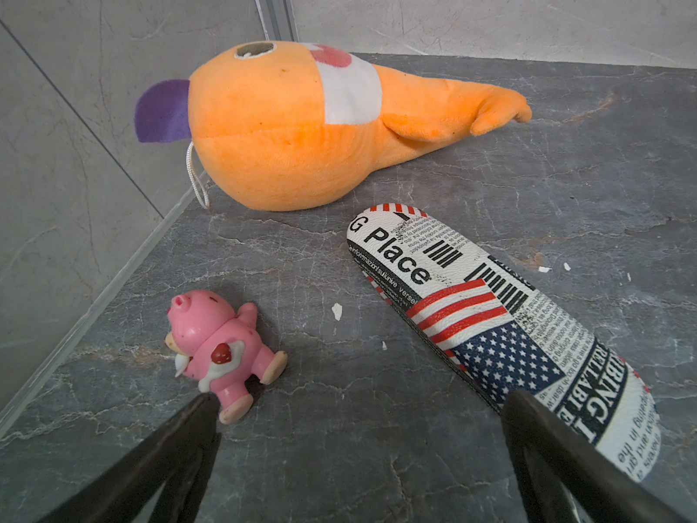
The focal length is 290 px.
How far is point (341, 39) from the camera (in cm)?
37.3
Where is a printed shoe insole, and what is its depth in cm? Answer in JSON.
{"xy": [487, 316], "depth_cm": 13.2}
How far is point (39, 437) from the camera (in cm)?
14.7
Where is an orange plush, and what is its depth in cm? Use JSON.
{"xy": [306, 136], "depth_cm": 15.3}
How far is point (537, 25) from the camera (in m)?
0.322
